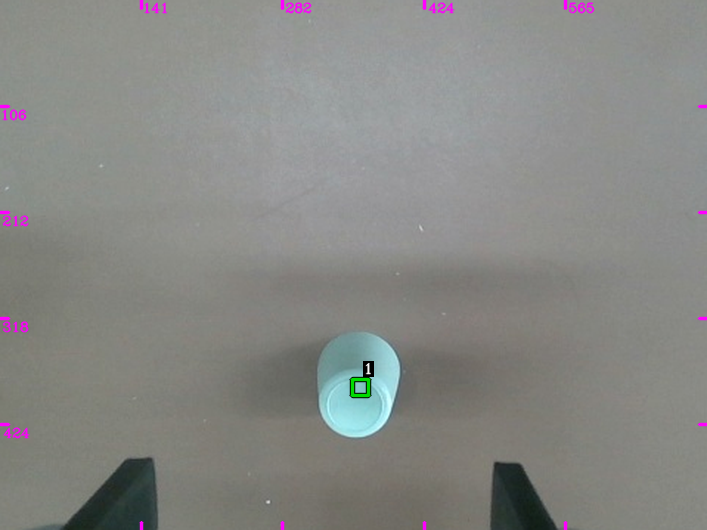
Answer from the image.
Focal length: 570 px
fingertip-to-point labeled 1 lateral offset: right by 0.3 in
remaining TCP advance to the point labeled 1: 10.4 in
